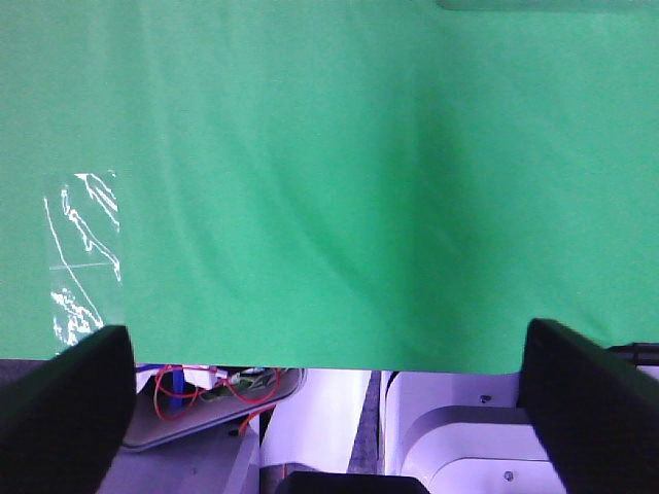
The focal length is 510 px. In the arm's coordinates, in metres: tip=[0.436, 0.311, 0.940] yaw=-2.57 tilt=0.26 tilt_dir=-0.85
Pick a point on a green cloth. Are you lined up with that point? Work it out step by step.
Green cloth: at (362, 184)
Spot straight below the gripper: (334, 241)
Error right in the image ≈ 0.017 m
Error up in the image ≈ 0.036 m
Image right, in the arm's axes = (cos(yaw), sin(yaw)) = (cos(-2.57), sin(-2.57)) = (-0.841, -0.541)
Image up, in the arm's axes = (-sin(yaw), cos(yaw)) = (0.541, -0.841)
Move = error right × image right + error up × image up = 0.017 × (-0.841, -0.541) + 0.036 × (0.541, -0.841) = (0.005, -0.039) m
New position = tip + move = (0.436, 0.311) + (0.005, -0.039) = (0.441, 0.272) m
Distance to move = √(0.005² + (-0.039)²) = 0.039 m
Lined up (within 0.02 m)? 0.039 ≥ 0.02, so no
